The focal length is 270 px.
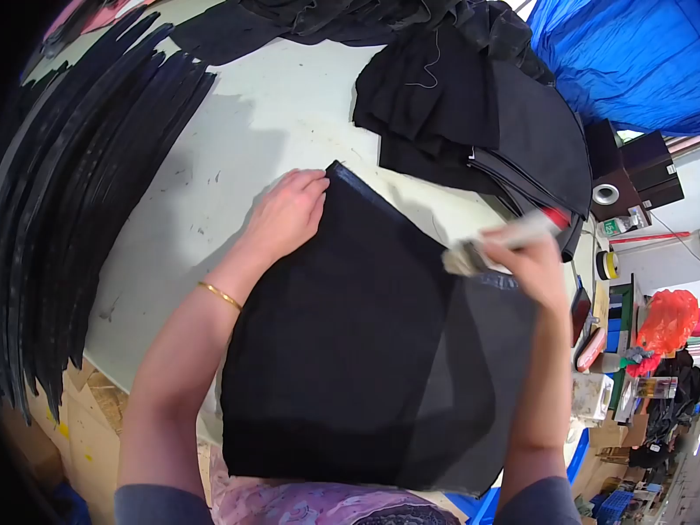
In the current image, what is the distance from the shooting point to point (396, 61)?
0.45m

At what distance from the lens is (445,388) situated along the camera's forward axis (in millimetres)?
354

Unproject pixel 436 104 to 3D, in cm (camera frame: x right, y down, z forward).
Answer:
(14.7, -28.9, 40.5)

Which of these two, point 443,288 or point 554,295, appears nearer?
point 554,295

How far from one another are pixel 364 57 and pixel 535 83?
1.554 ft

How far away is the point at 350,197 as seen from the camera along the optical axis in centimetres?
38.9

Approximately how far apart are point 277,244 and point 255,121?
0.22m

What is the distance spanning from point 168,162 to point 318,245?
0.28m

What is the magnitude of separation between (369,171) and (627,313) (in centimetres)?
91.3

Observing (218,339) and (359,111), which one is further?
(359,111)

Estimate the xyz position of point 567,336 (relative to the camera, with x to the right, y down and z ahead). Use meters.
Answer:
(0.245, 0.086, 0.222)

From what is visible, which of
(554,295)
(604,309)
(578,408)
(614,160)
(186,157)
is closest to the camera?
(554,295)

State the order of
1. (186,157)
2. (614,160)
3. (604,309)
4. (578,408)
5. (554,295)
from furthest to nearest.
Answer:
(604,309), (614,160), (578,408), (186,157), (554,295)

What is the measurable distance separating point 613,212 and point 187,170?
3.804ft

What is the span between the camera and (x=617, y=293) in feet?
1.84

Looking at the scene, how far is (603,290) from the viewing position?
56.4 cm

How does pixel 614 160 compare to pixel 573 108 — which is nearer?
pixel 614 160

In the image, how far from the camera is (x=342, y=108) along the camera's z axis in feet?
1.37

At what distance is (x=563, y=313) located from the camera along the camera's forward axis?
22.1cm

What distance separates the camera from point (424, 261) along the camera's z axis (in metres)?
0.40

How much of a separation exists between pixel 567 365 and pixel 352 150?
1.444 feet

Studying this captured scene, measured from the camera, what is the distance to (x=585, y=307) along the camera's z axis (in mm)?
513

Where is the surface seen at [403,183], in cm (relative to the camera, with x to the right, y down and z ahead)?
(8.8, -13.3, 42.8)
